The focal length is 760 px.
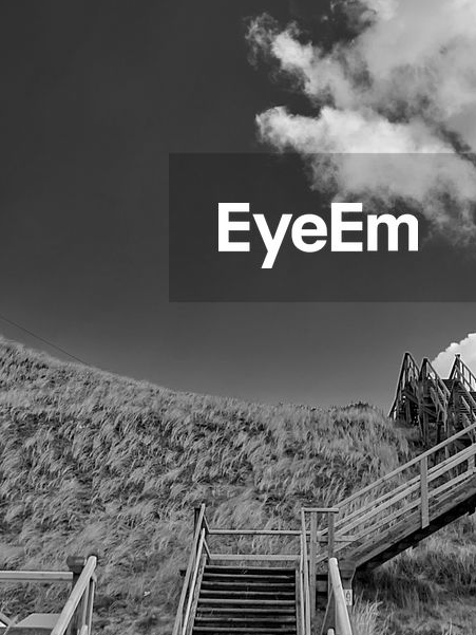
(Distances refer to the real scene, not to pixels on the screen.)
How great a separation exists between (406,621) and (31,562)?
9.19 m

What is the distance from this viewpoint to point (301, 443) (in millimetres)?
27827

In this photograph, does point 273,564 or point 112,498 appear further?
point 112,498

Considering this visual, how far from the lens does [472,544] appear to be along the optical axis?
20324 mm

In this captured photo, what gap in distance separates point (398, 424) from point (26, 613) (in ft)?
59.3

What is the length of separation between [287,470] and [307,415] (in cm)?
502

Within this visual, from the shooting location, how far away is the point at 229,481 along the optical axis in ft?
82.3

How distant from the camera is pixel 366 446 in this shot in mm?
27378

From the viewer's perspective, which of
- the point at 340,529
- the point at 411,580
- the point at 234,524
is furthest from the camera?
the point at 234,524

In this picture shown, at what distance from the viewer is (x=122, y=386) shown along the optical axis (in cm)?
3316

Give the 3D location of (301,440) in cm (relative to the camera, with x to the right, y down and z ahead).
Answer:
(237, 439, 2810)

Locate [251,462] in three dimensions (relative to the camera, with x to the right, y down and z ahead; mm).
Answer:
(559, 4809, 26422)

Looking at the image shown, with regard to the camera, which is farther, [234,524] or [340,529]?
[234,524]

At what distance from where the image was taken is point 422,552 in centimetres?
1945

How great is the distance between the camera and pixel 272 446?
2766cm

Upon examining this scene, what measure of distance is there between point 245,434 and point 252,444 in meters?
0.76

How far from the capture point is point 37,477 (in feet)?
81.2

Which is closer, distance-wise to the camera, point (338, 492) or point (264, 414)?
point (338, 492)

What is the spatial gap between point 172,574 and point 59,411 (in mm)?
11492

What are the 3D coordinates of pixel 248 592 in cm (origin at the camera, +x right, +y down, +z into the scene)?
(26, 493, 1456)

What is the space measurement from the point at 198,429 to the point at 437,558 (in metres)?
11.7

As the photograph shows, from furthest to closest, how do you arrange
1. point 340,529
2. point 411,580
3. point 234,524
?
point 234,524 → point 411,580 → point 340,529

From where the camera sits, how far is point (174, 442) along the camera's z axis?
27635 mm
